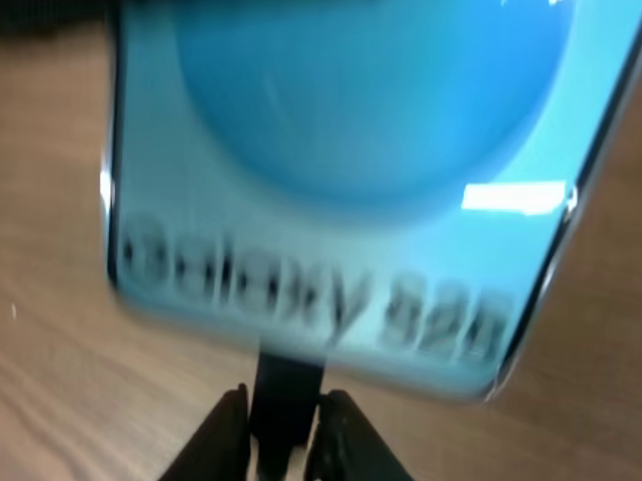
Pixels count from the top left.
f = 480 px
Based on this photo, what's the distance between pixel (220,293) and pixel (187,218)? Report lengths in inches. Looks like 0.5 inches.
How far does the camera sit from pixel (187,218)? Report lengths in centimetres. Depth: 7.0 centimetres.
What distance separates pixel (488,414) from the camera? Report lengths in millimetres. The depth is 255 millimetres.
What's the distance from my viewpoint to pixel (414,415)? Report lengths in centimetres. Pixel (414,415) sits about 27.0 centimetres away.
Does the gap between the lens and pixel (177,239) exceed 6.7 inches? No
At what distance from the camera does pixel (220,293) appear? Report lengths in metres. About 0.073 metres from the camera.
